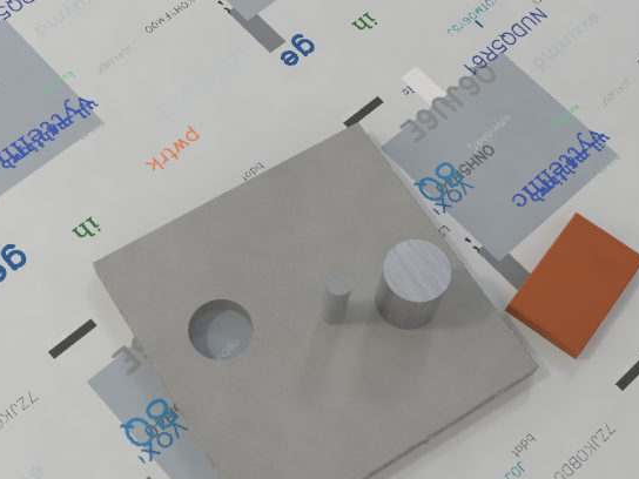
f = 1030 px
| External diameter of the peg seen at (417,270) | 2.4 cm |
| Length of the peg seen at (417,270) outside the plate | 2.9 cm |
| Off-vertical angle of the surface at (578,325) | 90° |
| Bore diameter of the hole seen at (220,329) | 2.4 cm |
